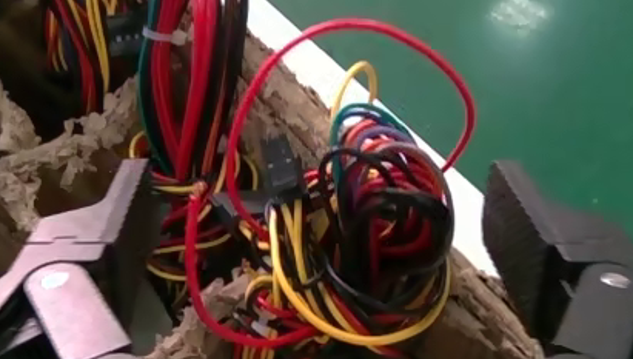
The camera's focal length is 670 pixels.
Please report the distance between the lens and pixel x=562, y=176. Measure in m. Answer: 1.30 m
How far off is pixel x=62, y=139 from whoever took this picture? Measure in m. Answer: 0.25 m
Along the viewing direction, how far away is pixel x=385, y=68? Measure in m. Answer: 1.46 m
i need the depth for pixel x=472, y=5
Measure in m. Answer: 1.54 m
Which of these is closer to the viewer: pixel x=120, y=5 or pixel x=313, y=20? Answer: pixel x=120, y=5
